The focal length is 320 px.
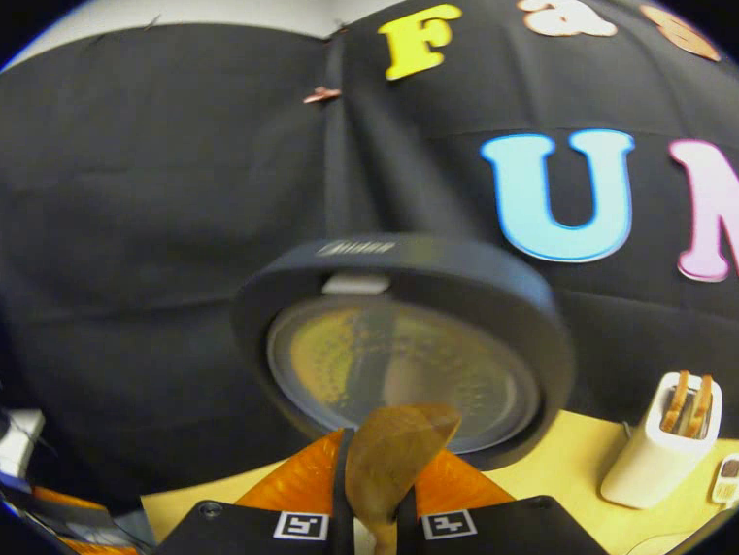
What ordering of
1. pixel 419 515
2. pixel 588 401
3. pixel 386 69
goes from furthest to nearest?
pixel 386 69 → pixel 588 401 → pixel 419 515

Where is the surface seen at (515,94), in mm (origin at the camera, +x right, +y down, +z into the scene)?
(344, -501, 562)

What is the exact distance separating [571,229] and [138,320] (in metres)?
1.02

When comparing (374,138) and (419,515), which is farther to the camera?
(374,138)

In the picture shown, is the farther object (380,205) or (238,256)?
(380,205)

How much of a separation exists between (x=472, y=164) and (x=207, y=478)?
1.25m

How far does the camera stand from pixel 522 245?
0.63 meters

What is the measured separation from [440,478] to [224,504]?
74mm

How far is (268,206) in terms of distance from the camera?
2.711 ft

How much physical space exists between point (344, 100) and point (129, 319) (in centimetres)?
99.3

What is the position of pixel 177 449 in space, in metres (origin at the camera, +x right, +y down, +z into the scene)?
(-0.546, 0.539, 0.622)

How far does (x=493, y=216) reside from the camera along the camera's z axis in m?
0.67

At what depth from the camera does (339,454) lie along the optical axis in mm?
103

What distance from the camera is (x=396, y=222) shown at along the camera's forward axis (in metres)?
0.85

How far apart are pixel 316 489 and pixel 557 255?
2.178 feet

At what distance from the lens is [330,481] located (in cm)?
8.4

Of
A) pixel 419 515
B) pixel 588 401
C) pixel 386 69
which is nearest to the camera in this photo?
pixel 419 515

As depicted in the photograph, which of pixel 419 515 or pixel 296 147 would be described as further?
pixel 296 147

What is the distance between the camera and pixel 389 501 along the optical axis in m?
0.08

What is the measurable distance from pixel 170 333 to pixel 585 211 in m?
1.01

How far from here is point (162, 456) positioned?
58.9 cm

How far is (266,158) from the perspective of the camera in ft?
2.68

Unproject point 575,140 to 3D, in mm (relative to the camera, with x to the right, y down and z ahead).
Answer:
(439, -341, 499)
